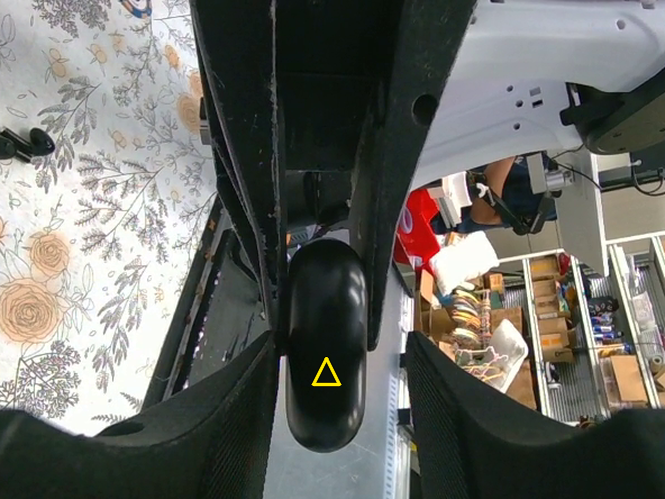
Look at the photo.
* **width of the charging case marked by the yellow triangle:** 0.023 m
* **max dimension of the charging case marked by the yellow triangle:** 0.064 m
